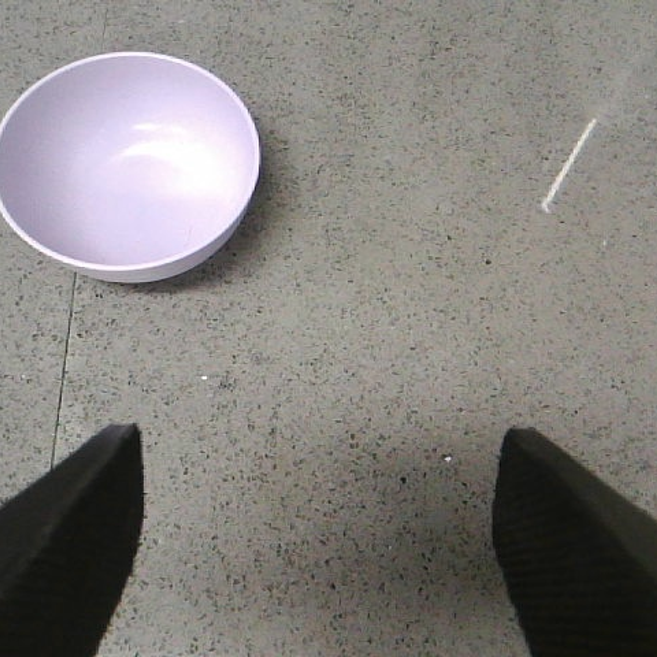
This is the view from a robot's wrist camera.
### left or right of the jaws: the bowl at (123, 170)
Left.

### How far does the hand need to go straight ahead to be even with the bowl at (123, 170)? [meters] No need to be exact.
Approx. 0.30 m.

